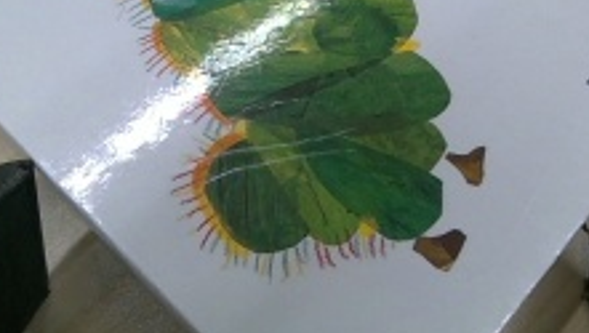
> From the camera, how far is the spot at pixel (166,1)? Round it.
Close to 10 centimetres.
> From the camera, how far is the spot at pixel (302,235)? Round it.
Close to 8 centimetres.
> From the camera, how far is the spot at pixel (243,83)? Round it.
Close to 9 centimetres.
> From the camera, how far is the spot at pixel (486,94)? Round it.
Close to 10 centimetres.
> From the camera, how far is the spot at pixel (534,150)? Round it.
Close to 9 centimetres.
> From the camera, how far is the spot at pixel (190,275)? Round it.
Close to 8 centimetres.
